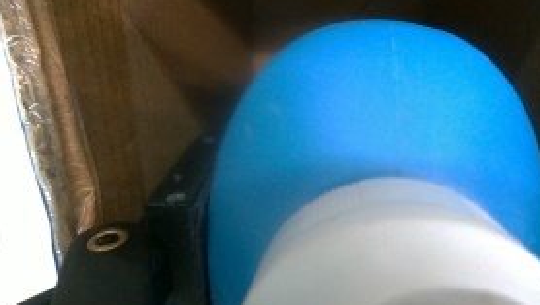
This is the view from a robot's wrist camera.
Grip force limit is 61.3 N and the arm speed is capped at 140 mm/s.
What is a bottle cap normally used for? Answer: It closes a bottle so the contents don't spill out.
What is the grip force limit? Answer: The grip force limit is 61.3 N.
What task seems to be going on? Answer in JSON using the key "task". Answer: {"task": "picking up or placing a bottle"}
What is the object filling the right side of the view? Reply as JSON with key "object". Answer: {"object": "blue bottle with a white cap"}
Quick one: pixel <432, 0> or the blue bottle @ <375, 138>, which is farther out from the camera? Tell me briefly. Answer: It's pixel <432, 0>.
So how far away from us is pixel <179, 208> in this picture? [centimeters] Tell me briefly. Answer: The camera is 7.6 cm from pixel <179, 208>.
How much deeper does pixel <33, 243> sit in the image than pixel <88, 191>? [centimeters] Tell me briefly. Answer: Around 22.8 cm deeper.
